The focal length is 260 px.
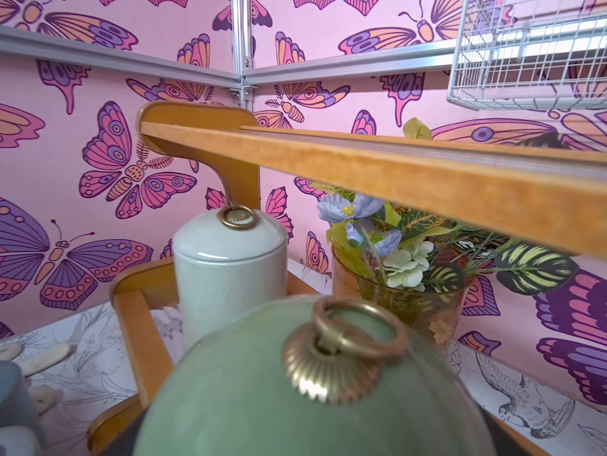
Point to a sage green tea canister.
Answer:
[254,403]

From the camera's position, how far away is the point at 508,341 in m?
0.39

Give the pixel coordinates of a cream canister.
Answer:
(230, 268)

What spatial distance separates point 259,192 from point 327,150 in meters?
0.24

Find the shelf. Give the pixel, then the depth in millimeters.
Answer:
[427, 173], 45 millimeters

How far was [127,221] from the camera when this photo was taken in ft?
1.78

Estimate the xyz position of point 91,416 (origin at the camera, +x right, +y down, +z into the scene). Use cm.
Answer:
(-23.7, 19.7, 29.8)

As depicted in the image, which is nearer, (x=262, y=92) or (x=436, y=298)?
(x=436, y=298)

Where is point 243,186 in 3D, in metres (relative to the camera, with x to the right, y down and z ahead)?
(-0.065, -0.042, 0.282)

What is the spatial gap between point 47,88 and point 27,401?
419 millimetres

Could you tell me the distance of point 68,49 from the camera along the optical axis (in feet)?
1.33

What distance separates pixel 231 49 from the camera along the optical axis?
2.022 feet

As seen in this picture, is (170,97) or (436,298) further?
(170,97)

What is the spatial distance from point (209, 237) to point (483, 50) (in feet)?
1.26

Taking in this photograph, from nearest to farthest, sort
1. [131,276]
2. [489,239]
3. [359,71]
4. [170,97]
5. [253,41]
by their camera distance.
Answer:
[131,276] → [489,239] → [359,71] → [170,97] → [253,41]

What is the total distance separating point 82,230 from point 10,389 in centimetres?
32.6

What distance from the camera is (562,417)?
31.5 centimetres

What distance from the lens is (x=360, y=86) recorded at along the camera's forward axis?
46.6 centimetres

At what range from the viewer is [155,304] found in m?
0.23

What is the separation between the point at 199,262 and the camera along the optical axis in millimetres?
149
